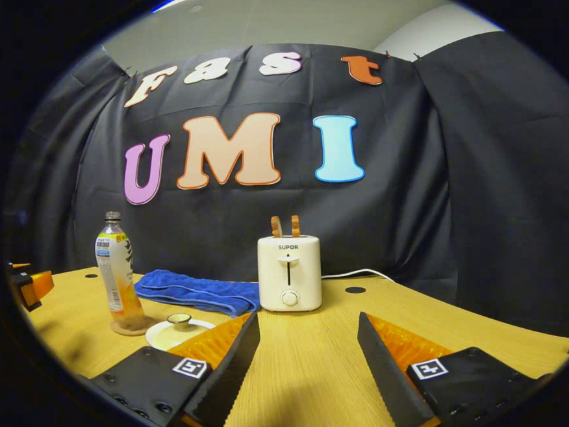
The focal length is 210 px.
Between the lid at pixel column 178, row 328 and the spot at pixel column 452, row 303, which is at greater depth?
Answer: the spot at pixel column 452, row 303
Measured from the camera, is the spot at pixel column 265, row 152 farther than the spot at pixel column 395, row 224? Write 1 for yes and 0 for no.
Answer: 1
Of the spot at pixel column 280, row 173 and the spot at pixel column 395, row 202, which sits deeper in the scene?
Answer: the spot at pixel column 280, row 173
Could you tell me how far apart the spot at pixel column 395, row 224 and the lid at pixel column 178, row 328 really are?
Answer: 67.9 centimetres
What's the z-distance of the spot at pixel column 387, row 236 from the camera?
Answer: 62.0 centimetres
